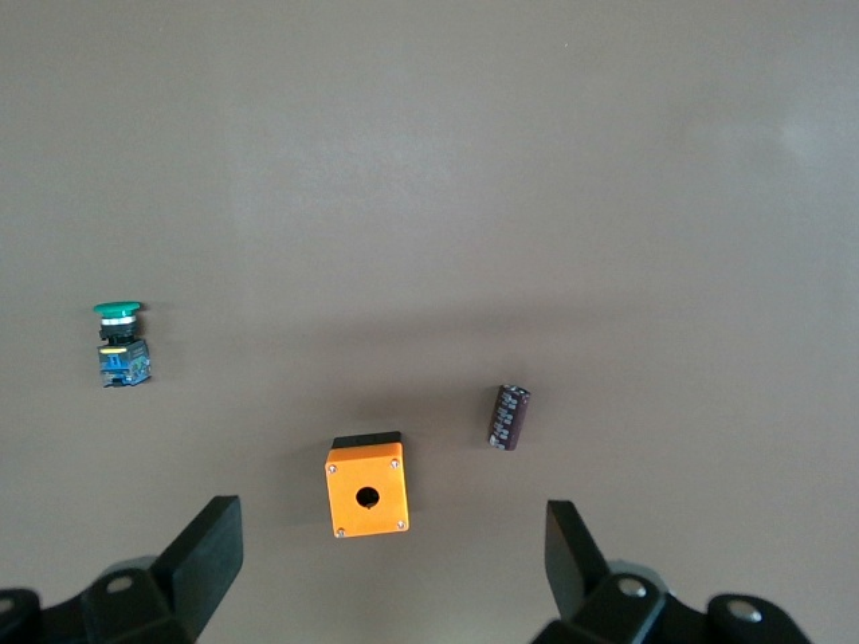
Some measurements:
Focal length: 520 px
### If the image were flipped only top to bottom, which side of the green-capped button located at 109,309 would the small black cylinder located at 512,403 be on, right or left?
Right.

### Which side of the small black cylinder located at 512,403 would I tap, left or right as seen in the image, to move it farther from the green-capped button located at 109,309?
Left.

